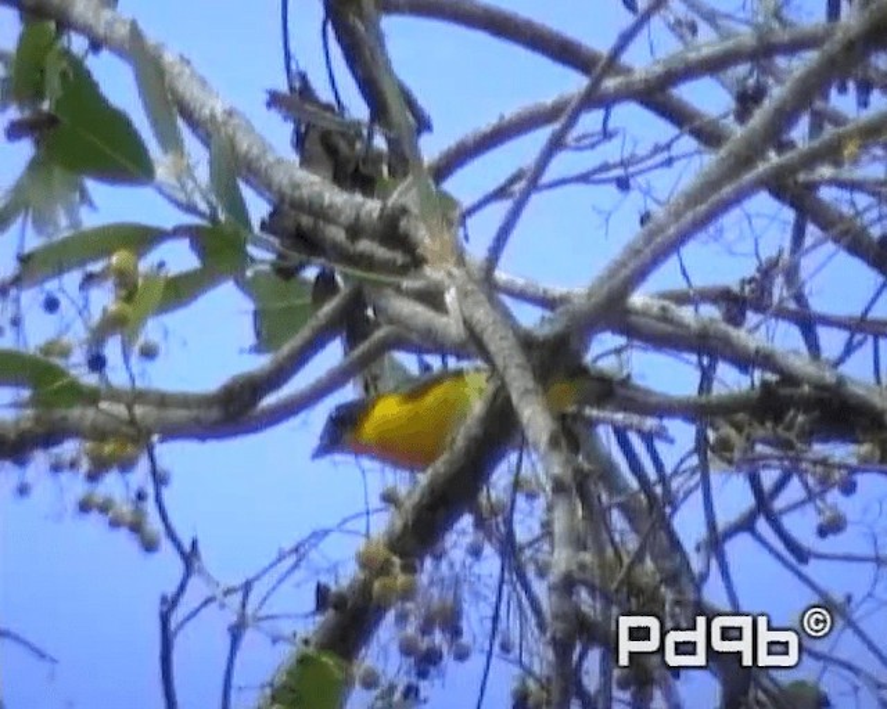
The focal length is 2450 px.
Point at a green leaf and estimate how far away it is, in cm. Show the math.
Location: (86, 249)
Edge pixels: (18, 272), (168, 230)
Size in pixels = √((168 − 18)² + (272 − 230)²) = 156 px
Physical size ≈ 5.8 cm
Distance from the camera = focal length × physical size ÷ size in pixels = 2450 × 5.8 ÷ 156 = 91.1 cm
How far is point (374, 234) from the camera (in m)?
0.937
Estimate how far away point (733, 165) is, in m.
0.916
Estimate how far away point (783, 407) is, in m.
0.940
